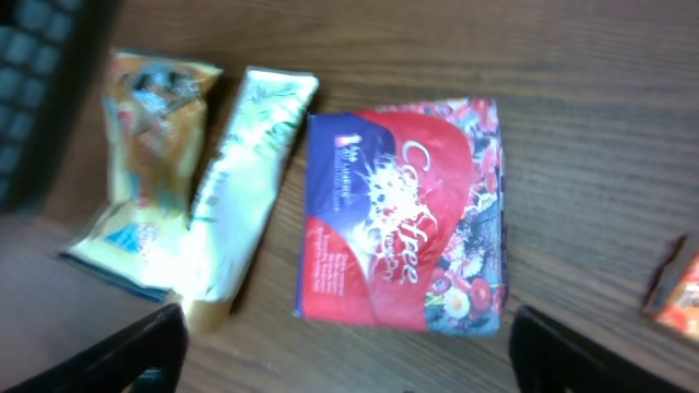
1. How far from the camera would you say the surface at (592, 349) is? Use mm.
Roughly 63 mm from the viewpoint.
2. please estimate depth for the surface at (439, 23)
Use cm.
Roughly 27.0 cm.
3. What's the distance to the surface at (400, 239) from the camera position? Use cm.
Looks like 19.5 cm.
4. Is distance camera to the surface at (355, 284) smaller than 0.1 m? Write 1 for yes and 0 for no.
0
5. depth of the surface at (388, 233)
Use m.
0.199 m or so.
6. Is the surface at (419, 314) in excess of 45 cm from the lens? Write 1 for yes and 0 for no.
0
